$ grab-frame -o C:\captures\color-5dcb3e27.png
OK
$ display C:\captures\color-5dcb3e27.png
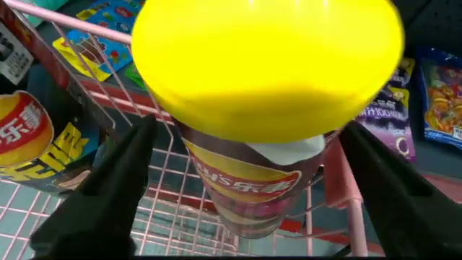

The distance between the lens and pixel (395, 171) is 8.5 cm.
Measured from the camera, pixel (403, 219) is 7.4 cm away.
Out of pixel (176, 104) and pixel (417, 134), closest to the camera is pixel (176, 104).
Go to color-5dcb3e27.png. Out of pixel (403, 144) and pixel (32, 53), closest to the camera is pixel (32, 53).
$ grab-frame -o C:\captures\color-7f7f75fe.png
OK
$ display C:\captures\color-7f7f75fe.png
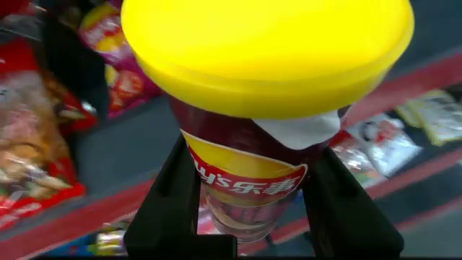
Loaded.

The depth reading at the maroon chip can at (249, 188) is 7.5 cm.
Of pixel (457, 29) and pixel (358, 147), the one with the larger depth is pixel (358, 147).
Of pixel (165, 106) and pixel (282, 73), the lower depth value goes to pixel (282, 73).
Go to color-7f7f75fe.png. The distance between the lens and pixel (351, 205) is 7.1 cm.
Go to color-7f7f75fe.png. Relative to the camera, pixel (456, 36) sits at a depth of 32.7 cm.
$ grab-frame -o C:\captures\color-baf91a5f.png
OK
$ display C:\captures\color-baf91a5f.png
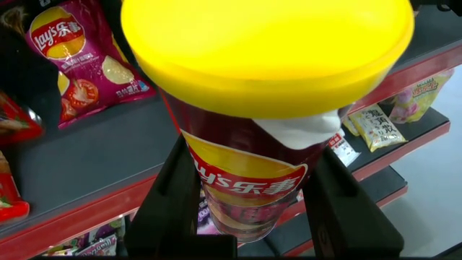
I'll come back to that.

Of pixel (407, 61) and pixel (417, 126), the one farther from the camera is pixel (417, 126).
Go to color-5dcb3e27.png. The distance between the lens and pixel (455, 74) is 47.2 cm.
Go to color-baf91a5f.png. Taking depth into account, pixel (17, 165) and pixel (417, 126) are 109.2 cm apart.
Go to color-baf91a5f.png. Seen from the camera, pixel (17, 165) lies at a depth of 35.9 cm.
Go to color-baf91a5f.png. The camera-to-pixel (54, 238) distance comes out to 30.4 cm.
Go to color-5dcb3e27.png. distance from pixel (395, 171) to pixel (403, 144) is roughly 40.5 cm
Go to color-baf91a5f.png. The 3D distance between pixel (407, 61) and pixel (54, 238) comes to 59.4 cm.
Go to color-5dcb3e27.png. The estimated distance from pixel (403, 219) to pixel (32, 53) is 17.4 cm.
